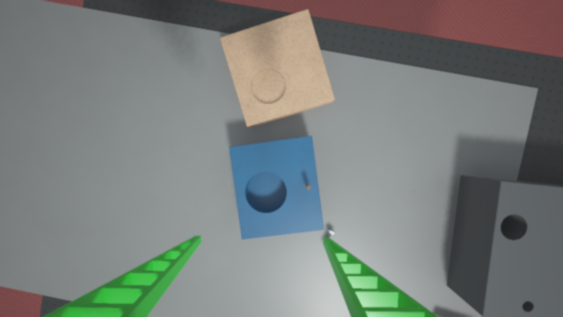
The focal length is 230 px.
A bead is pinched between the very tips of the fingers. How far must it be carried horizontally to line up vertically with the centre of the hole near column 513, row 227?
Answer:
24.7 cm
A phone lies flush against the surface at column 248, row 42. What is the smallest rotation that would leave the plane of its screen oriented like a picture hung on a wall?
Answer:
90°
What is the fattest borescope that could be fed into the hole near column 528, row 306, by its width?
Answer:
1.2 cm
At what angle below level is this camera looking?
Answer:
87°
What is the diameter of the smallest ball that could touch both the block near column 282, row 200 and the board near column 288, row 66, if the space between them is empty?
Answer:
2.2 cm
